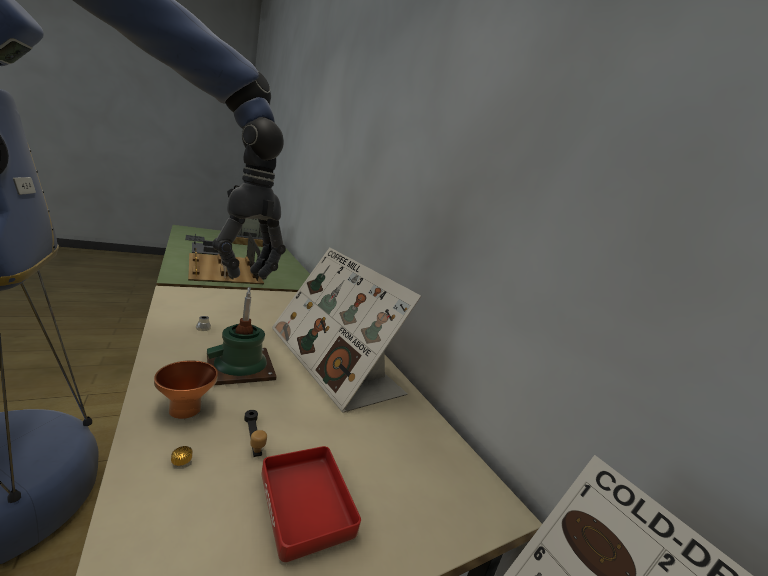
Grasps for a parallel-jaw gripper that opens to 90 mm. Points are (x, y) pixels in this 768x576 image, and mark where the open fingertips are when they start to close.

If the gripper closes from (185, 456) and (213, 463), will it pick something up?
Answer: No

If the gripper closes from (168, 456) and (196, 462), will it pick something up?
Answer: Yes

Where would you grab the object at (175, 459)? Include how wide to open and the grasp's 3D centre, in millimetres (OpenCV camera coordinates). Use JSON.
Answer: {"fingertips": [[162, 463], [199, 457]], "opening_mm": 50, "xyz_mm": [-315, 268, 530]}

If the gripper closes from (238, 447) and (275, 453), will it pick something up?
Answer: Yes

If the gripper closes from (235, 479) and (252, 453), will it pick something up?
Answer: No

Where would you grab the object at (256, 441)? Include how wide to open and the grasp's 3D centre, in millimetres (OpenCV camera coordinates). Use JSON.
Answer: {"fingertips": [[243, 449], [271, 449]], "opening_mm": 45, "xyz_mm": [-214, 272, 576]}

